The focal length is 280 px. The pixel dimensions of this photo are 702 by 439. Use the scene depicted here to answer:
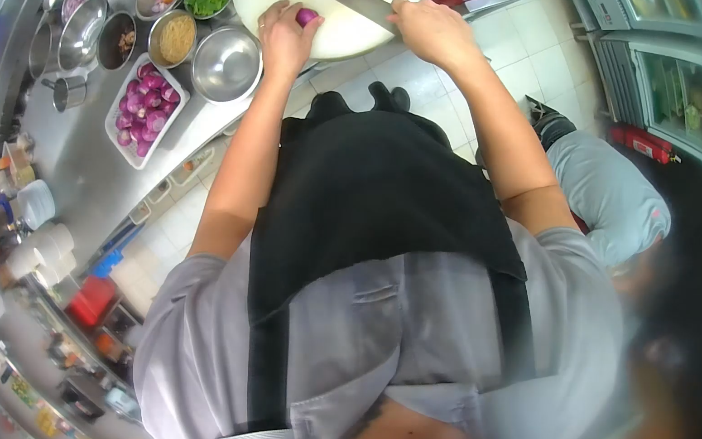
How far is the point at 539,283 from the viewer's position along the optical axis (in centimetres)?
17.2

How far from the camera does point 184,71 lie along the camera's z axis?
50.2 centimetres

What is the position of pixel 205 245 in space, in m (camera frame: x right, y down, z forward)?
(-0.196, 0.036, 0.339)

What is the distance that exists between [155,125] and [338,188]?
53.0cm

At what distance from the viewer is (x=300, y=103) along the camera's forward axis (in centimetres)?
113.7

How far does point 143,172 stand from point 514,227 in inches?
33.20

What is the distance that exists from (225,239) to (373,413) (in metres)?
0.291

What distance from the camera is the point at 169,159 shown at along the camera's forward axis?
2.009 ft

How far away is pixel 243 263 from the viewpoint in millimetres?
221

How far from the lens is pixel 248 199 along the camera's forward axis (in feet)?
1.217

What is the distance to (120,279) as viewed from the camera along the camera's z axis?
1688mm

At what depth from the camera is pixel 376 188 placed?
259 mm

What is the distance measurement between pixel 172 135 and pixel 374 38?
1.766ft

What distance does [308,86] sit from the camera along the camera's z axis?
4.101ft

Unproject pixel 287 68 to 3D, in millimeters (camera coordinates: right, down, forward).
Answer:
(-95, -229, 370)

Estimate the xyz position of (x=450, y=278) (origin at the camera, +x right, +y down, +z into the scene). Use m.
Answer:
(0.072, 0.043, 0.190)
